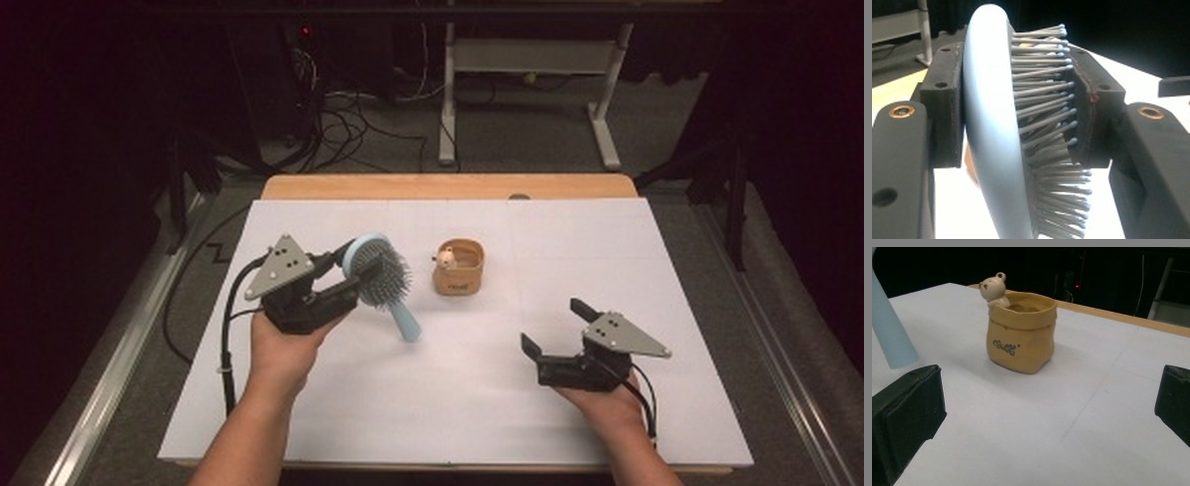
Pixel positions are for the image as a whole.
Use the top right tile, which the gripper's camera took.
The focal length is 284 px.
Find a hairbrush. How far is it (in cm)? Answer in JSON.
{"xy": [1000, 126], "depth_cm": 8.5}
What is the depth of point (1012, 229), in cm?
9.1
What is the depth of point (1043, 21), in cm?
163.3
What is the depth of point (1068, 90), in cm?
9.9
